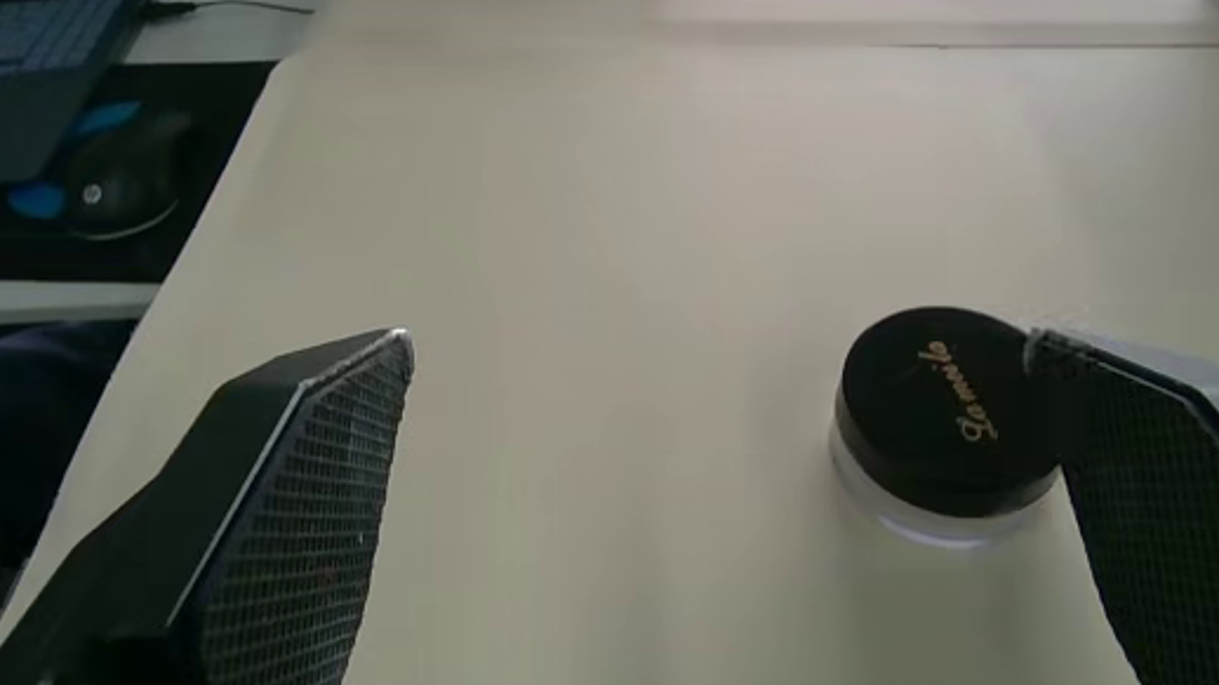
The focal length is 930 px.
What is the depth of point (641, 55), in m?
0.356
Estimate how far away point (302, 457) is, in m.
0.072
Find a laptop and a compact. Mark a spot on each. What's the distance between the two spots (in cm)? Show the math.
Laptop: at (3, 31), depth ≈ 67.3 cm
Compact: at (944, 420), depth ≈ 19.8 cm
Offset across the image ≈ 56.7 cm
Depth offset = 67.3 - 19.8 = 47.5 cm
Distance = sqrt(offset across the image^2 + depth offset^2) = sqrt(56.7^2 + 47.5^2) = 74.0 cm
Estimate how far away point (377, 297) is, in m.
0.271
